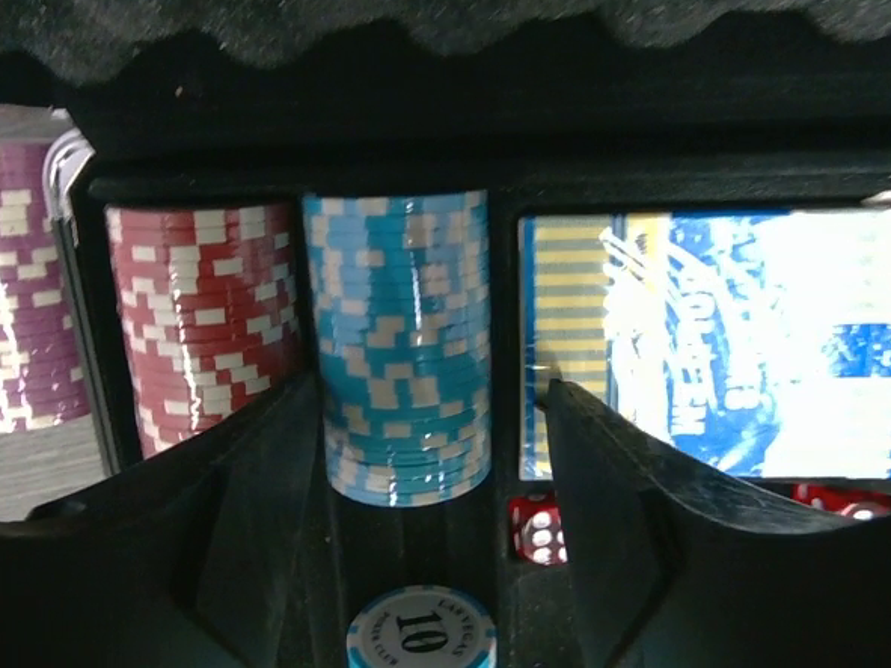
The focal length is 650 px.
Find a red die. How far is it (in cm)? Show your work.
Pixel: (535, 513)
Endpoints: (531, 497), (542, 564)
Apparent span = √((542 - 531)² + (564 - 497)²) = 68 px
Actual span ≈ 1.8 cm
Depth = focal length × actual span / apparent span = 650 × 1.8 / 68 = 17.2 cm
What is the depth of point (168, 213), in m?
0.128
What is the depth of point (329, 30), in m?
0.115
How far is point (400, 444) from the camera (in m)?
0.138
